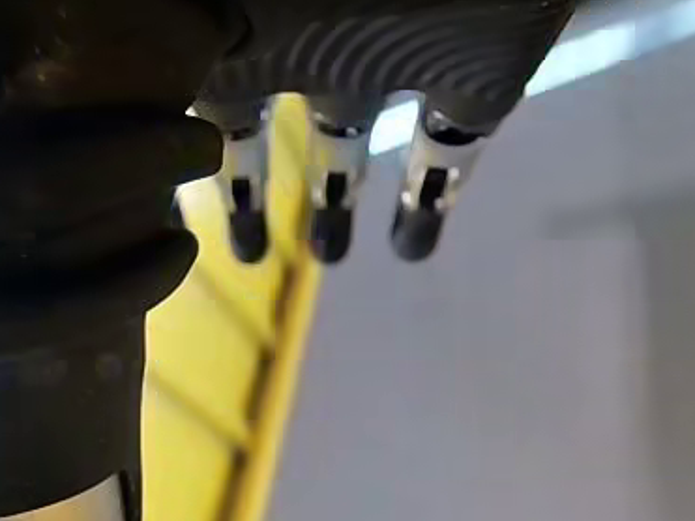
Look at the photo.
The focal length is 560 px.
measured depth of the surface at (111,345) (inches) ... 2.3
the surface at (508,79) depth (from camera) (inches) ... 3.9
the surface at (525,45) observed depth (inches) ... 3.7
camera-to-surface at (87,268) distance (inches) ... 2.2
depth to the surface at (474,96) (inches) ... 4.0
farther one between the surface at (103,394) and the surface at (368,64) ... surface at (368,64)
